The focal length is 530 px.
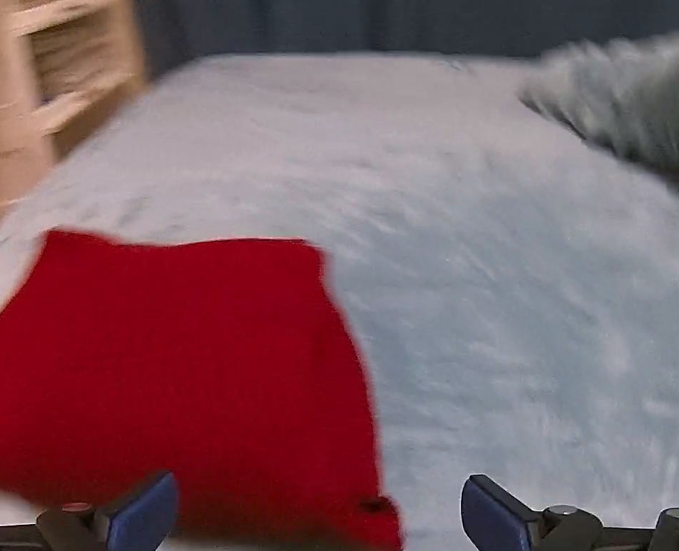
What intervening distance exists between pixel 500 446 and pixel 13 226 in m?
0.66

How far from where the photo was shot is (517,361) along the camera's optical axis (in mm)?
409

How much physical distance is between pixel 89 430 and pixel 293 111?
2.595 ft

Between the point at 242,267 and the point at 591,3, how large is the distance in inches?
49.99

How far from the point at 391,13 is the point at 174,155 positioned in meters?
0.81

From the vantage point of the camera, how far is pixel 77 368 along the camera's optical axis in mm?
306

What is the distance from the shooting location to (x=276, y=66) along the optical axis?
122.5 centimetres

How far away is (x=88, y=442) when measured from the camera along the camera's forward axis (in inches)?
10.51

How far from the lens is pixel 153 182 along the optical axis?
71.0cm

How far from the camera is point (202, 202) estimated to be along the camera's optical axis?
0.65m

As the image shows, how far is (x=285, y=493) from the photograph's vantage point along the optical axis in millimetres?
255

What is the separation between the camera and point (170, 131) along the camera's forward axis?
0.90 meters

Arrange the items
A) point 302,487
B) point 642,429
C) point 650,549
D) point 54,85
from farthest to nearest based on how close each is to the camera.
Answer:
point 54,85 → point 642,429 → point 302,487 → point 650,549

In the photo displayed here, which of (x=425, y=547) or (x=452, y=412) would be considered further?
(x=452, y=412)

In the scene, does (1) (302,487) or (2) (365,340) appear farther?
(2) (365,340)

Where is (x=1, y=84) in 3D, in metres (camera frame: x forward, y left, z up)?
(0.914, 0.705, 0.438)

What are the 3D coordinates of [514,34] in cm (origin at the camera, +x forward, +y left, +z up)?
(124.4, -45.6, 64.7)

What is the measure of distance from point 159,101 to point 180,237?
63.1cm

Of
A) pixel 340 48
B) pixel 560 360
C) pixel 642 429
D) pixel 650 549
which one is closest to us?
pixel 650 549

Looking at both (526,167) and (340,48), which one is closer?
(526,167)

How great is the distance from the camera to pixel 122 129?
92.7 cm

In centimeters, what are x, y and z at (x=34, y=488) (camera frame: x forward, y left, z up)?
(26.2, 18.5, -12.2)

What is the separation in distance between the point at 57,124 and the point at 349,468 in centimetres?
108.4
